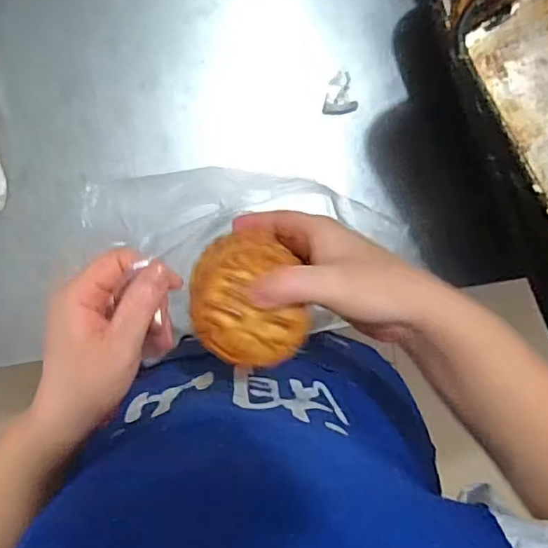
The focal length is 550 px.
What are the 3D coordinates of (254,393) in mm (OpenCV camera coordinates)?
(-17, 84, 389)

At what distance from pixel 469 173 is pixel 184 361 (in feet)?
1.154

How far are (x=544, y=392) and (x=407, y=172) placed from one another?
31.3cm

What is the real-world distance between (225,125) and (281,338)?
1.078 feet

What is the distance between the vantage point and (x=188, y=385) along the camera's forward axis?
1.350ft

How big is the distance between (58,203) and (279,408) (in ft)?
1.181

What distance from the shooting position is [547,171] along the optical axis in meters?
0.494

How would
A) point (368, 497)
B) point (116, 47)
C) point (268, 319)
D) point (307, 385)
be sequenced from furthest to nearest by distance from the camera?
point (116, 47), point (307, 385), point (268, 319), point (368, 497)

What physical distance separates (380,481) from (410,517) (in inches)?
1.46

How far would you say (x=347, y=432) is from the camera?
1.179ft

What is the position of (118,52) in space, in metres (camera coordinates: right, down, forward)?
(-0.167, -0.234, 0.562)

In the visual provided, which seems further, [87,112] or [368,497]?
[87,112]

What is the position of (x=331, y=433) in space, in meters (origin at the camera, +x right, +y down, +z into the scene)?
(0.032, 0.098, 0.349)

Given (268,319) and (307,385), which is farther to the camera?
(307,385)

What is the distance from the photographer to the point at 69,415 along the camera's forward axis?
0.990ft

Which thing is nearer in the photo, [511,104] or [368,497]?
[368,497]

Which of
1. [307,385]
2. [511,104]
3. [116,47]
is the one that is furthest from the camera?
[116,47]

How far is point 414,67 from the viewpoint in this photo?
23.83 inches

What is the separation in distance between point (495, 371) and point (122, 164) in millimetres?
410

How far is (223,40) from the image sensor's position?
58.5 centimetres

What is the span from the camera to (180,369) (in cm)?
44.1

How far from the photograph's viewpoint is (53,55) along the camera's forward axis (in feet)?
1.871

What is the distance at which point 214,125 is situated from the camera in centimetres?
59.5
